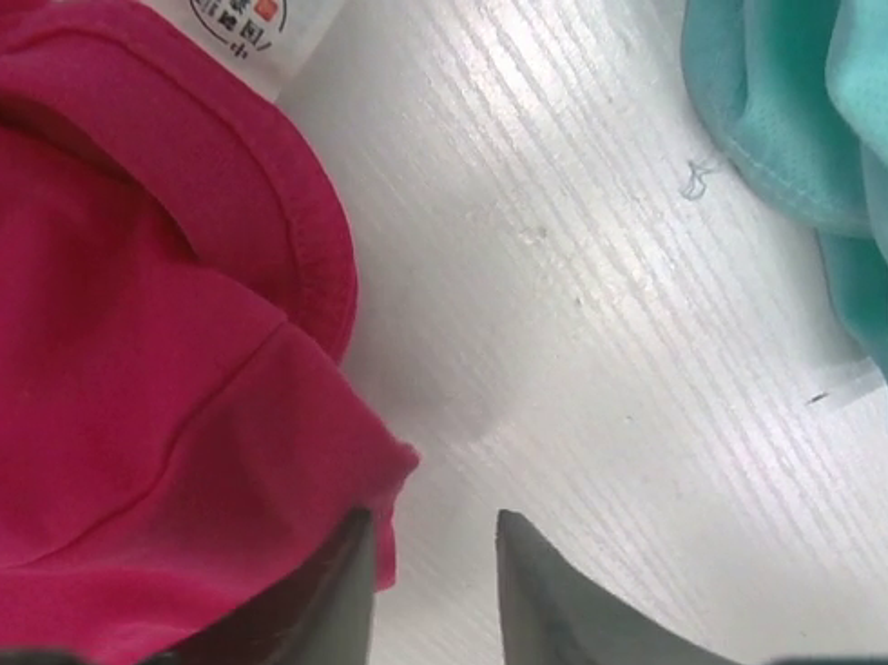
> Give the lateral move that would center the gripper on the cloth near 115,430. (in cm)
6.2 to the left
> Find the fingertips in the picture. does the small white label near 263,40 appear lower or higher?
higher
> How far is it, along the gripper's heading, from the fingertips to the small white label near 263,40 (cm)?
4.4
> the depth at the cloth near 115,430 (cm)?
13.8
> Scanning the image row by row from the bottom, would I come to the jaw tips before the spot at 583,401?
yes
